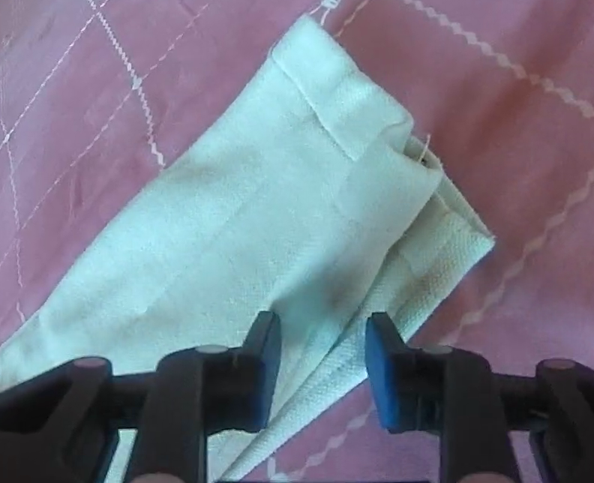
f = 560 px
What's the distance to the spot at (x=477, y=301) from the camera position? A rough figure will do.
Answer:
16 cm
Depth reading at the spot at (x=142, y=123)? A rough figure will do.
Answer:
33 cm
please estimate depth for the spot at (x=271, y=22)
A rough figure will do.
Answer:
29 cm
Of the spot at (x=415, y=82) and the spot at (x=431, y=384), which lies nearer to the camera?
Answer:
the spot at (x=431, y=384)
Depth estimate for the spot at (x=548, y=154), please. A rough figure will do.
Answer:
16 cm
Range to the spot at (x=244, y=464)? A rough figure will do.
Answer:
18 cm
